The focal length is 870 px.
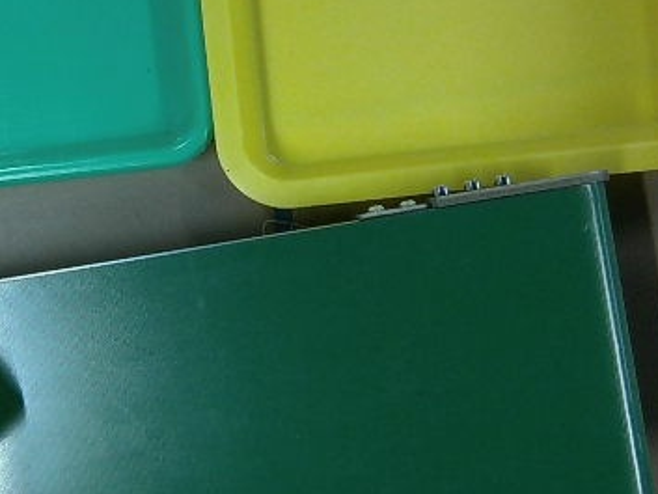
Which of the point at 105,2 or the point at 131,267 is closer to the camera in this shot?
the point at 131,267

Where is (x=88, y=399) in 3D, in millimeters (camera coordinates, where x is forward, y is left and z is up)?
(411, 116, -74)

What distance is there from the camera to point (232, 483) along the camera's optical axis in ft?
1.349

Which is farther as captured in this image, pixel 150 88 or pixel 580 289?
pixel 150 88

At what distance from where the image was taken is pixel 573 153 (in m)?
0.448

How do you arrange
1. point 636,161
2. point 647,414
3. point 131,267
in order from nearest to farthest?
point 131,267
point 636,161
point 647,414

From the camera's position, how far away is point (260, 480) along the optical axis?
0.411 m

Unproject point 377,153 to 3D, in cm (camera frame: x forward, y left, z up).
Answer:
(47.3, -2.6, 5.0)

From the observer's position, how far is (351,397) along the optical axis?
0.410m

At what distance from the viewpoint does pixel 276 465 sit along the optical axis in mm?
411

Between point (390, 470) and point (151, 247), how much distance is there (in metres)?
0.176

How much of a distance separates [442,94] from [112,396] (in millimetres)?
233

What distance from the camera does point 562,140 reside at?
464mm

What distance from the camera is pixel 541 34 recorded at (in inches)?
18.55

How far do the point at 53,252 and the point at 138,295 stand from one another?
0.312 ft

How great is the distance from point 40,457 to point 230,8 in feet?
0.806

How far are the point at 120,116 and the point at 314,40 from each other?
4.50 inches

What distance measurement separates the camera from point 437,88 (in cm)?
47.2

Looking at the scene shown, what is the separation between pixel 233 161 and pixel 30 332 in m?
0.133

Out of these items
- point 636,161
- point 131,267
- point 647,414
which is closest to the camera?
point 131,267

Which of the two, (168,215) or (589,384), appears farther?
(168,215)

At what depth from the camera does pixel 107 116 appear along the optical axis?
47.0 cm

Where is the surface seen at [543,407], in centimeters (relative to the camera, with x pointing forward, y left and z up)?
(41.0, -9.7, -7.3)
